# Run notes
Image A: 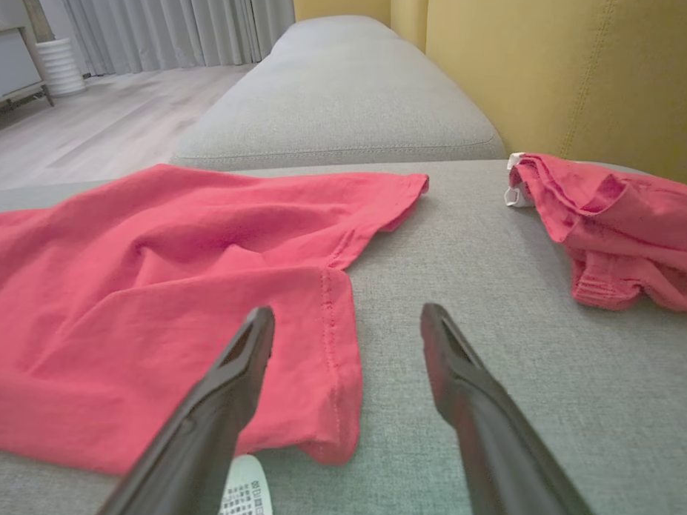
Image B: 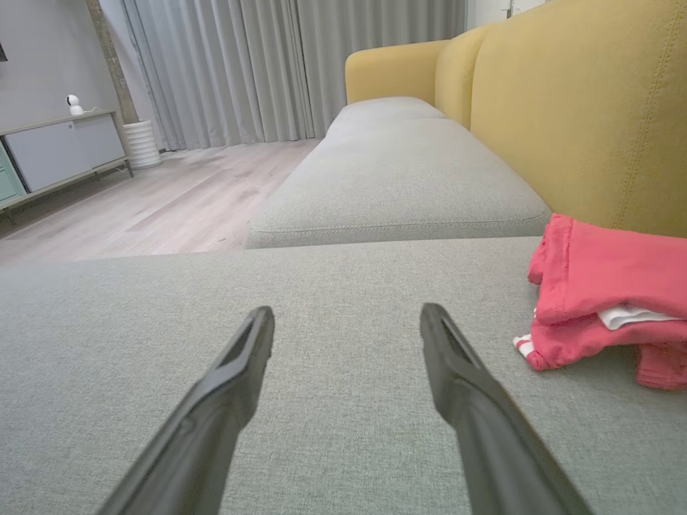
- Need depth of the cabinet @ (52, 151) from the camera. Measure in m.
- 2.206m
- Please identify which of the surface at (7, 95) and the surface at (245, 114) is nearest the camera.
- the surface at (7, 95)
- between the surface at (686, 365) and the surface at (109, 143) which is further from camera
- the surface at (109, 143)
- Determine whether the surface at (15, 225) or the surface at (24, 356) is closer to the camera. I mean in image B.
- the surface at (24, 356)
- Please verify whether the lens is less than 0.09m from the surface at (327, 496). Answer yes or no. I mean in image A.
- no
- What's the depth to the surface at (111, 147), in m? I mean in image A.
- 1.709m
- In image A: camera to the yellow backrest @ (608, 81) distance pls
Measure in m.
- 0.463m
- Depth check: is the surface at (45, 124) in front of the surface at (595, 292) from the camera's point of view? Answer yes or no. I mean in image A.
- no
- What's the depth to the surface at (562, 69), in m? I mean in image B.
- 0.669m
